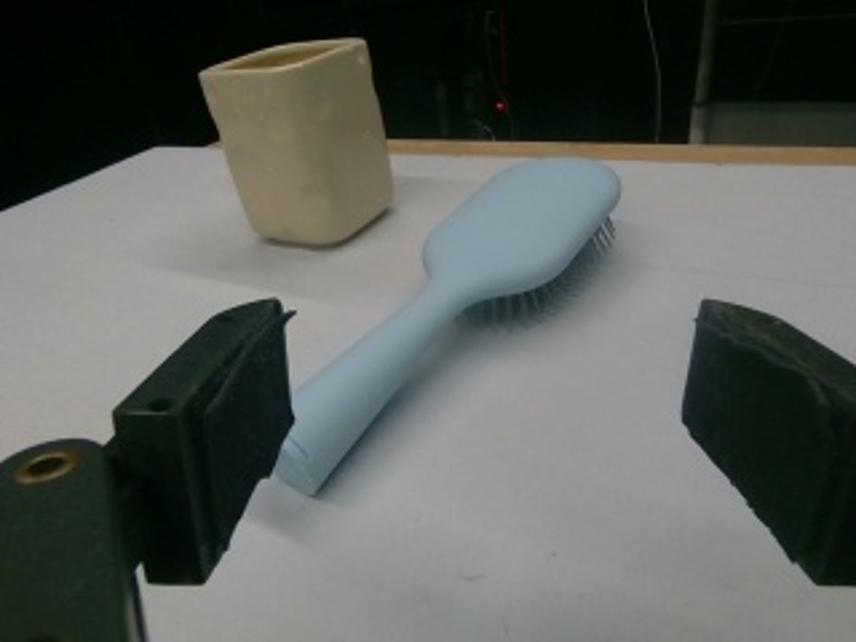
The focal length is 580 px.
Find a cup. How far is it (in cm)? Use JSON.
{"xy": [290, 94], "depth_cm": 30.4}
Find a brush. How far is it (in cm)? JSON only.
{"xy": [525, 234], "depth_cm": 25.2}
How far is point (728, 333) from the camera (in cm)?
8.8
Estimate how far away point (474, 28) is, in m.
1.82
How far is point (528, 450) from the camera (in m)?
0.20
